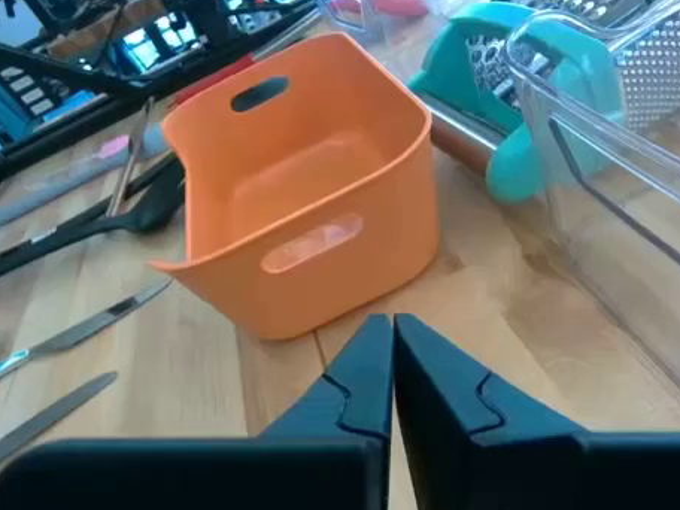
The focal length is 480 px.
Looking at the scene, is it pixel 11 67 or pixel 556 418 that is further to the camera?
pixel 11 67

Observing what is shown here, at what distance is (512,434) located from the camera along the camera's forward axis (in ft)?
0.19

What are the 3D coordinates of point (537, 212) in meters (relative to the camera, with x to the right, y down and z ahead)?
(0.106, -0.023, 0.257)

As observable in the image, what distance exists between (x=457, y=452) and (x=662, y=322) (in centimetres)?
17.0

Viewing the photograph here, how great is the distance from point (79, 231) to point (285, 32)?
0.39 metres

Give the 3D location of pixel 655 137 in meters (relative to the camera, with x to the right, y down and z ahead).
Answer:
(0.158, -0.058, 0.236)

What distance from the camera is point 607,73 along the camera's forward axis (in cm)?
20.2

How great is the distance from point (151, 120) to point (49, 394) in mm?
406

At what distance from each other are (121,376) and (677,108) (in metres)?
0.34

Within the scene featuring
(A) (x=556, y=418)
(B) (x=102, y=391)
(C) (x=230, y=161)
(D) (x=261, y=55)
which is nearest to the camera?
(A) (x=556, y=418)

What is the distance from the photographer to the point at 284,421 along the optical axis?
0.06 metres

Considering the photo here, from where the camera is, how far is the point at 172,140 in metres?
0.33

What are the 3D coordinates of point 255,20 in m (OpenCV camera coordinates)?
(-0.114, -0.319, 0.661)

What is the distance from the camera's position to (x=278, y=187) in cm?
37.2

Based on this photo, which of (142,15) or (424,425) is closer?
(424,425)

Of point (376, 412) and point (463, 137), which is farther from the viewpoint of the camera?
point (463, 137)

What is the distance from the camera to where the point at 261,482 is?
0.03m

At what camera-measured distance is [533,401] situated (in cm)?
6.6

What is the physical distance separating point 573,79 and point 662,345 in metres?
0.11

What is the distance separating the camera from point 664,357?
0.593 feet

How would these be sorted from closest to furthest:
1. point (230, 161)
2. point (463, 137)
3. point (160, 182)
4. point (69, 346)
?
point (463, 137) → point (69, 346) → point (230, 161) → point (160, 182)

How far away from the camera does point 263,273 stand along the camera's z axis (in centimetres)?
21.5

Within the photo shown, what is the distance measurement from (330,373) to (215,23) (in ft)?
2.17
